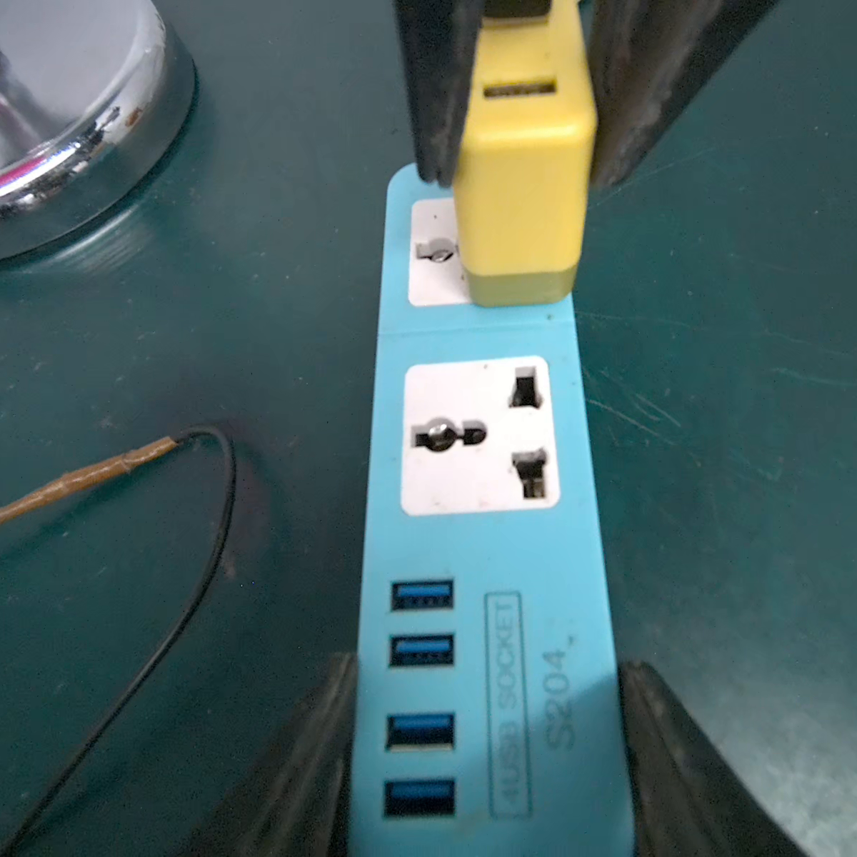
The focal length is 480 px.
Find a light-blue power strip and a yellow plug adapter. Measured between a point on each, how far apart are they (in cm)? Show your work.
Light-blue power strip: pixel (486, 751), depth ≈ 7.3 cm
Yellow plug adapter: pixel (520, 188), depth ≈ 8.0 cm
Gap across the image ≈ 8.4 cm
Depth gap = 8.0 − 7.3 = 0.7 cm
Distance = √(gap across the image² + depth gap²) = √(8.4² + 0.7²) = 8.4 cm
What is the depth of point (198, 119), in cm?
19.7
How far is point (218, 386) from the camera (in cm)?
14.7
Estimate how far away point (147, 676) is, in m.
0.117
